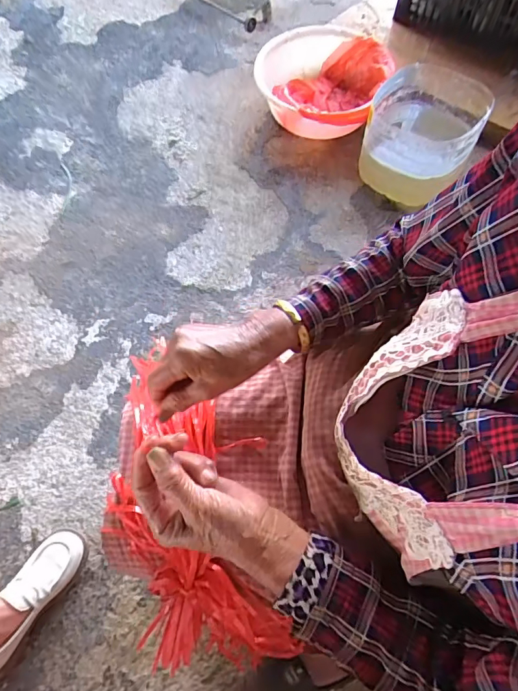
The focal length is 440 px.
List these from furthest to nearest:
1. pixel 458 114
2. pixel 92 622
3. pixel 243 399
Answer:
pixel 458 114 > pixel 92 622 > pixel 243 399

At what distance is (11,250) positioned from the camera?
109.8cm

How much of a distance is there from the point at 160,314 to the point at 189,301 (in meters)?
0.071

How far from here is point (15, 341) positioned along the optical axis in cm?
99.9

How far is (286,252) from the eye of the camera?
105.8 centimetres

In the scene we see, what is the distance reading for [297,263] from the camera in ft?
3.405

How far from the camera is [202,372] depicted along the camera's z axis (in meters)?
0.414

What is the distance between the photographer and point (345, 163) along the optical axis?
1.169 meters

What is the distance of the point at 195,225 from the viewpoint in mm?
1114

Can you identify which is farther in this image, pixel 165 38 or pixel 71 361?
pixel 165 38

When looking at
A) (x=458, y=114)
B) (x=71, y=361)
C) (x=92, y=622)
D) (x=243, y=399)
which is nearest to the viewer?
(x=243, y=399)

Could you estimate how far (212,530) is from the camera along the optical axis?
350 millimetres

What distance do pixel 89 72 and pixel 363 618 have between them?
1604 millimetres

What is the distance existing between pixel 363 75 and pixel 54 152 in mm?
864

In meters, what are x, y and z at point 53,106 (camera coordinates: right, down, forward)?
(-0.611, -0.709, 1.308)

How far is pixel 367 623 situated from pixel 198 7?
172.2 centimetres

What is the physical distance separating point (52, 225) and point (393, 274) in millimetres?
984

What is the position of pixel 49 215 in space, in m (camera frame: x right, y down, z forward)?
(-0.547, -0.338, 1.150)

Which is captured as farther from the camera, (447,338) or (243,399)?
(243,399)

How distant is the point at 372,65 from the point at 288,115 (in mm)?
243

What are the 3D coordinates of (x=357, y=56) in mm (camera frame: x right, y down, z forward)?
(272, -794, 1209)

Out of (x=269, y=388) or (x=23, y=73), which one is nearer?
(x=269, y=388)

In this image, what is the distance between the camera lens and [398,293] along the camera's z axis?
46.0 centimetres
